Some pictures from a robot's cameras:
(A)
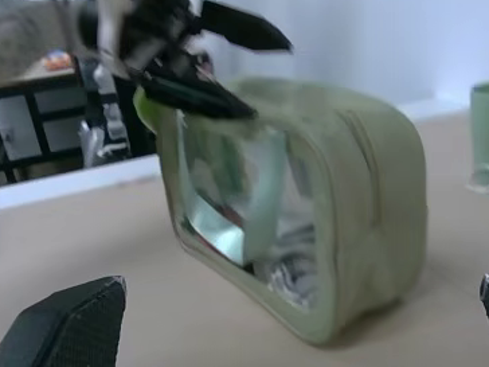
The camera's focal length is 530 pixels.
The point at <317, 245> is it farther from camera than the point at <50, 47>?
No
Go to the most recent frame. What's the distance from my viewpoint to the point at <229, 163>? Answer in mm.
405 mm
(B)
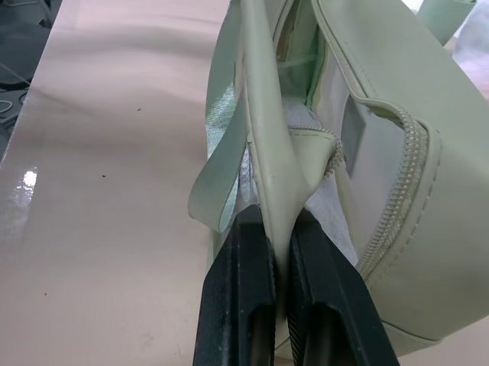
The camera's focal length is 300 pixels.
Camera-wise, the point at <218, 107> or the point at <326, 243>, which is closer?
The point at <326, 243>
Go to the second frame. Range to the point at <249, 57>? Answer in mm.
93 mm
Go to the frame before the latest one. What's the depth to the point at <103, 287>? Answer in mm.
91 mm
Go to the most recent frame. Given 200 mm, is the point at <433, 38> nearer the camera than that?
Yes
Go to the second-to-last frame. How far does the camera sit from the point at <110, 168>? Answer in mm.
798 mm
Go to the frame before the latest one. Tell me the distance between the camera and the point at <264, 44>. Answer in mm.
421 mm
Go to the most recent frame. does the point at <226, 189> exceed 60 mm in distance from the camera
Yes
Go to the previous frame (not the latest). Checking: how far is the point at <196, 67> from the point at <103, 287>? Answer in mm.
310 mm
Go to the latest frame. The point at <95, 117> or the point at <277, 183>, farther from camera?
The point at <95, 117>
